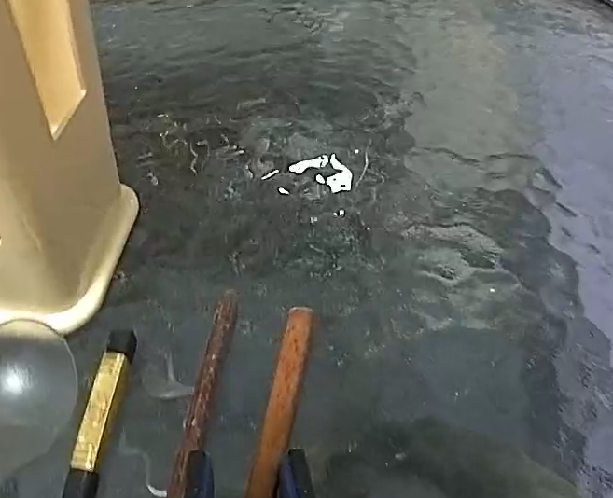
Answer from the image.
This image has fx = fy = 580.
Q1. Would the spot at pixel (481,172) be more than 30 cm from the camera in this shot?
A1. no

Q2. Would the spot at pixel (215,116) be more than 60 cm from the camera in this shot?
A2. no

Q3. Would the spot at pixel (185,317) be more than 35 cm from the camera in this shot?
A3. no

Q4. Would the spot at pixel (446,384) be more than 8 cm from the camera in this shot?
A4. yes

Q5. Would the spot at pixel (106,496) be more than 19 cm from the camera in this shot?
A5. no

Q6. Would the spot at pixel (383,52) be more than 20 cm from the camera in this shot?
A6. yes

